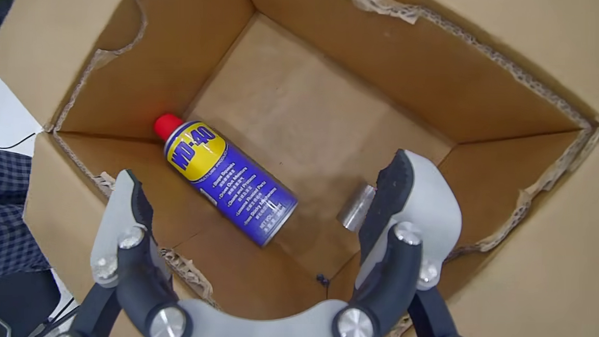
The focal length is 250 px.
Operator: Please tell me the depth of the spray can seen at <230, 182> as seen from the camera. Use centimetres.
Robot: about 25.7 cm
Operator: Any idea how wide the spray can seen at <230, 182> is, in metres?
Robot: about 0.062 m
